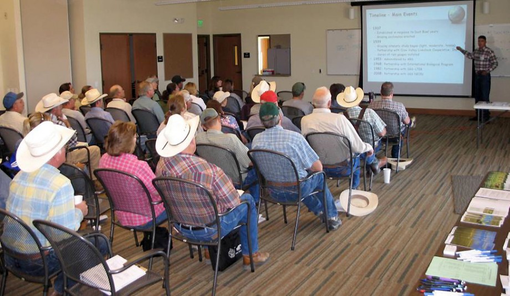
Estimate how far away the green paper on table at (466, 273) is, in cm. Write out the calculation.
Opposite edges: (429, 264), (497, 275)
True size ≈ 33.0 cm
Size in pixels = √((497 − 429)² + (275 − 264)²) = 69 px
Focal length ≈ 550 px
Distance from the camera = focal length × true size ÷ size in pixels = 550 × 33.0 ÷ 69 = 263.0 cm
